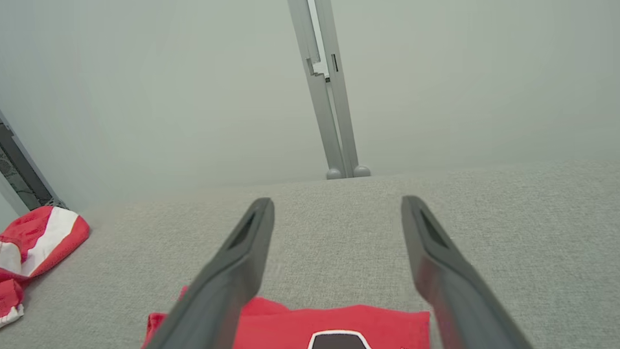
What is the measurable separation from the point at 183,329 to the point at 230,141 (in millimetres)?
799

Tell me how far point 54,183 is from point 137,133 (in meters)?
0.443

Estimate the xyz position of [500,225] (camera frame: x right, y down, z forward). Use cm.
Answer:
(18.4, 4.9, 29.7)

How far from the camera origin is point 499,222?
0.991 feet

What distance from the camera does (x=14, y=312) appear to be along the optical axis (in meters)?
0.344

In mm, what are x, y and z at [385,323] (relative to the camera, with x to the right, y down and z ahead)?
(50, 97, 204)

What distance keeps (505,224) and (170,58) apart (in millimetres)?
762

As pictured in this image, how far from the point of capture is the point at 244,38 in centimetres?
69.8

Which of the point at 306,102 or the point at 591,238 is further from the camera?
the point at 306,102

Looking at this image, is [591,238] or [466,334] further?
[591,238]

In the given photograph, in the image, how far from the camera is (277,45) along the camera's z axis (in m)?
0.687

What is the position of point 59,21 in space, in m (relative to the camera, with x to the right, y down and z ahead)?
(-0.610, -0.373, 0.786)

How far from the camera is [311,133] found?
767mm

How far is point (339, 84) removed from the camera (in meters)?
0.694

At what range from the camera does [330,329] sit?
0.204m

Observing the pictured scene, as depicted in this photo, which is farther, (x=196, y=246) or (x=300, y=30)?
(x=300, y=30)

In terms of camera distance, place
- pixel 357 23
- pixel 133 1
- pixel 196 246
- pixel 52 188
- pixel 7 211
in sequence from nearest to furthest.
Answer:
pixel 196 246 < pixel 357 23 < pixel 133 1 < pixel 7 211 < pixel 52 188

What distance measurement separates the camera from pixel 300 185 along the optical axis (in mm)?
469

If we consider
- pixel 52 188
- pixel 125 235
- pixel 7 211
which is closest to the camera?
pixel 125 235

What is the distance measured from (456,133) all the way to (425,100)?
0.102 meters

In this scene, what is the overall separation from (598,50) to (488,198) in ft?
1.500

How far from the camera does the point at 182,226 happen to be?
443 mm

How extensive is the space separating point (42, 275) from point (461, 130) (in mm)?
758
